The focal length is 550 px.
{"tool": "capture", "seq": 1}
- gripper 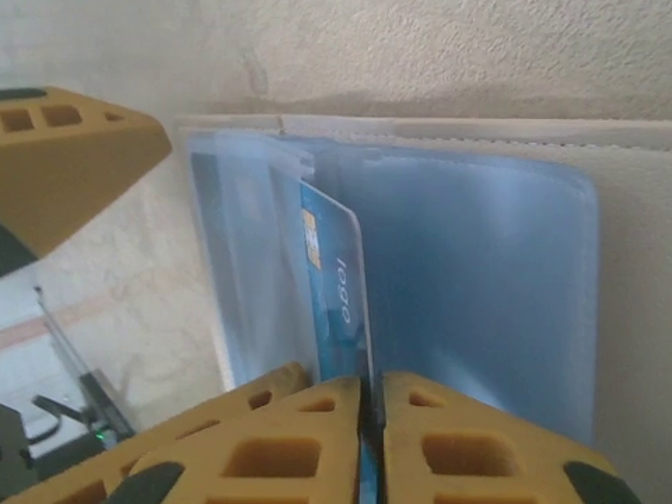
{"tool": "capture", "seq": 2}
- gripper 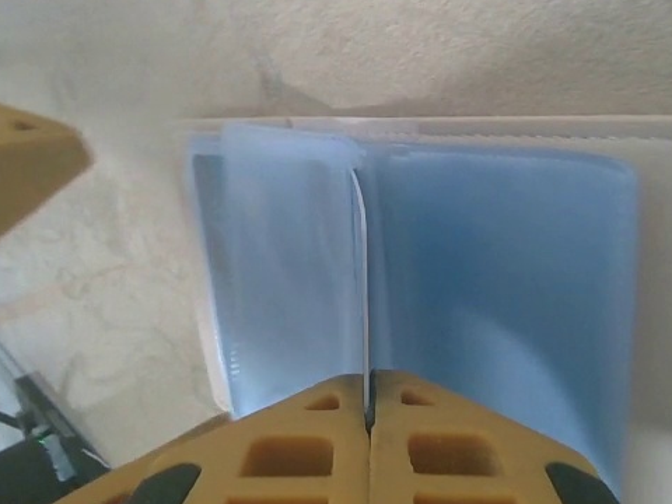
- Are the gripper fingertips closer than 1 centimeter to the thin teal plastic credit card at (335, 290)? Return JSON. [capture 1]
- {"value": false}
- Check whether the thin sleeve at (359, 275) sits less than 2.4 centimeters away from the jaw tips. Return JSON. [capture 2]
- {"value": false}
